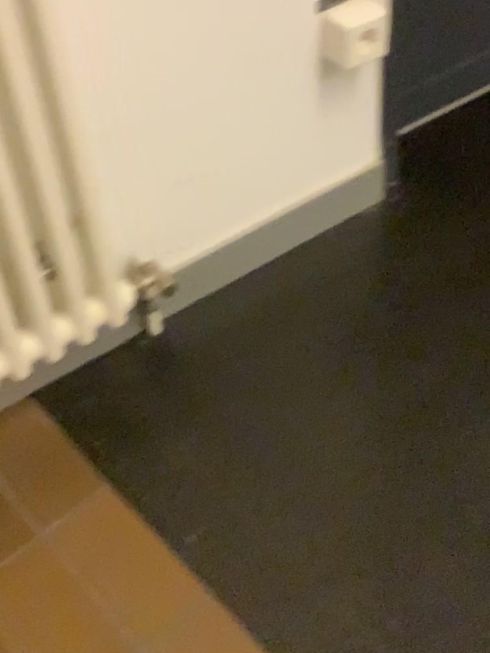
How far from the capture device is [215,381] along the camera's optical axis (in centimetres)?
147

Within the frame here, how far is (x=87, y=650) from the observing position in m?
1.22

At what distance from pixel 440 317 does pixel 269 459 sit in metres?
0.34

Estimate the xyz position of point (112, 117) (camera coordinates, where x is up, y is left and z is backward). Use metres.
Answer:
(0.26, 0.16, -1.29)

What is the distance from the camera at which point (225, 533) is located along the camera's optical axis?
1.30 meters

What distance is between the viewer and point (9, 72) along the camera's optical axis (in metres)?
1.07

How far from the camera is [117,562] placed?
1293mm

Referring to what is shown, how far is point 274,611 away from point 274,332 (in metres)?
0.42

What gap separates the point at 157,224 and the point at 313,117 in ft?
0.91

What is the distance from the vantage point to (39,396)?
1481mm

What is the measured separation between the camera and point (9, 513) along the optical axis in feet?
4.43

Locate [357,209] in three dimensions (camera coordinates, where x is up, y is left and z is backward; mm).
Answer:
(185, -179, -1654)

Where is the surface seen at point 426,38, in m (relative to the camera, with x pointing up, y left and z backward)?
(0.48, -0.30, -1.71)

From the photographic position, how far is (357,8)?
4.61 feet

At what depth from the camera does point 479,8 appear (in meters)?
1.75
